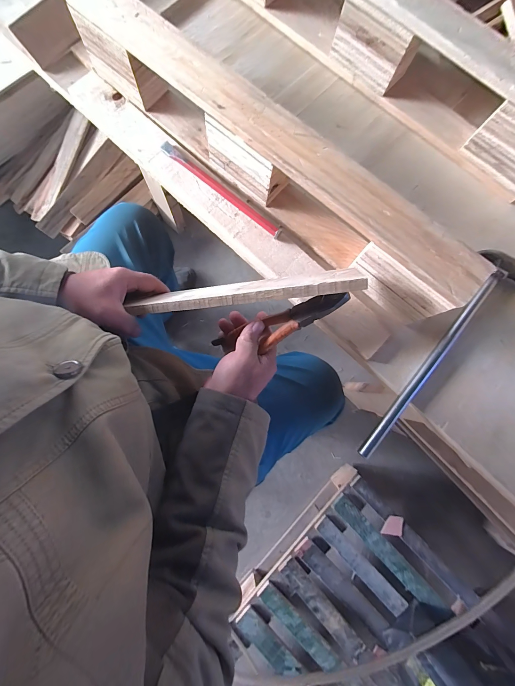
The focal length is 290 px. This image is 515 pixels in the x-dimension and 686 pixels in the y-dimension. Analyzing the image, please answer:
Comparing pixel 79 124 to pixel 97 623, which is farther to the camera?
pixel 79 124

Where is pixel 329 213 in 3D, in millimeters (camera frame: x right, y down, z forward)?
(109, -203, 447)

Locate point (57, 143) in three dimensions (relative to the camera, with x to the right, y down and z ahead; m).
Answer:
(-0.722, -0.722, 0.952)

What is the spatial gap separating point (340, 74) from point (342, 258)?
0.356 metres

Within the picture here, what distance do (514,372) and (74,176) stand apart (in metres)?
1.207

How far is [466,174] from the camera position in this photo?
1.598 ft

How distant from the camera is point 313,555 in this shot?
0.857 metres

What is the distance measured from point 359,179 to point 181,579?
0.462m

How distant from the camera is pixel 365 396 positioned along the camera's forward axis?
99.4 cm

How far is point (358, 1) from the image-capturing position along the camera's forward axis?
16.25 inches

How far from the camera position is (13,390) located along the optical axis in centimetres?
18.6

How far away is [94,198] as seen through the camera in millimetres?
893

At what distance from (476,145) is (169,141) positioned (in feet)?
1.578

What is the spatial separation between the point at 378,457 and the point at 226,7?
1.254 metres

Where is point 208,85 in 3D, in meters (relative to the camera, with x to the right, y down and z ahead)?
(-0.063, -0.327, 0.344)

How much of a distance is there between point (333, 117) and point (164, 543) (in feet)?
2.167

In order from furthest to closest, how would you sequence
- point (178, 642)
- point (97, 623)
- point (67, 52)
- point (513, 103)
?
point (67, 52)
point (513, 103)
point (178, 642)
point (97, 623)

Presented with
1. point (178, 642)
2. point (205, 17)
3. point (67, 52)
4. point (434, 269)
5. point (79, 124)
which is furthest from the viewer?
point (79, 124)

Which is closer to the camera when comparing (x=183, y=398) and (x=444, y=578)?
(x=183, y=398)

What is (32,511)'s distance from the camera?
0.168 meters

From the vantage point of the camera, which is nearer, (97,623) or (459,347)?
(97,623)

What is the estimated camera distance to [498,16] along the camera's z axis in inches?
18.34

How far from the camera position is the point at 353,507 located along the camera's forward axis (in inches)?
35.10
